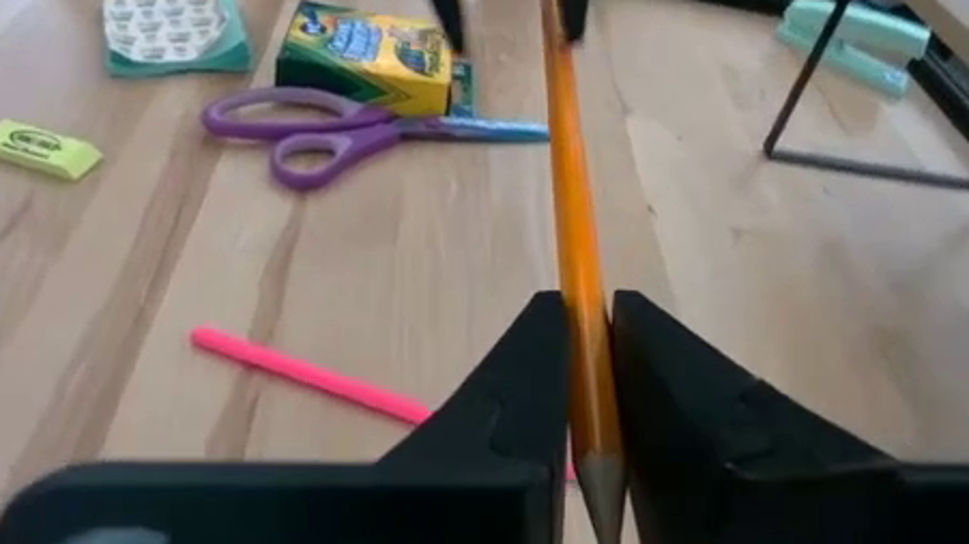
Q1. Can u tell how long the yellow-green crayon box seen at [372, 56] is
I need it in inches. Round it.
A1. 5 inches.

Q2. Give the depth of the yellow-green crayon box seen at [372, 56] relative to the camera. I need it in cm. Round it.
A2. 40 centimetres.

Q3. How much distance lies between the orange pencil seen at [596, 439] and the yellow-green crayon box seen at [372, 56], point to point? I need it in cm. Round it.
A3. 35 centimetres.

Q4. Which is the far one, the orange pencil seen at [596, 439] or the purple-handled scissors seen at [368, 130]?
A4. The purple-handled scissors.

